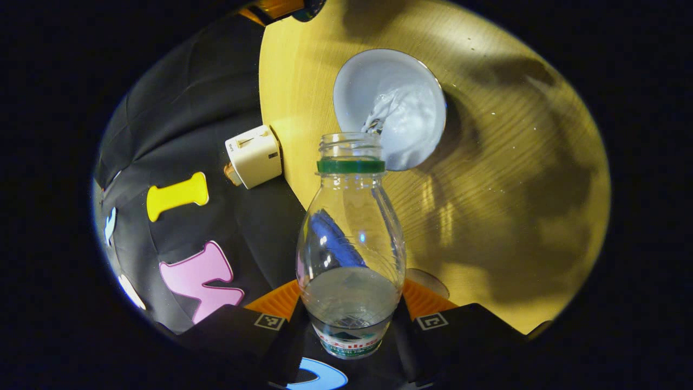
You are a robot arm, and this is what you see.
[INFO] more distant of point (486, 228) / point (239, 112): point (239, 112)
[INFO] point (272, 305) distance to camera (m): 0.075
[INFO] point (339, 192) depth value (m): 0.076
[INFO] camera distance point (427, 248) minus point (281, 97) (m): -0.097
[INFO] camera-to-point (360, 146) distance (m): 0.075
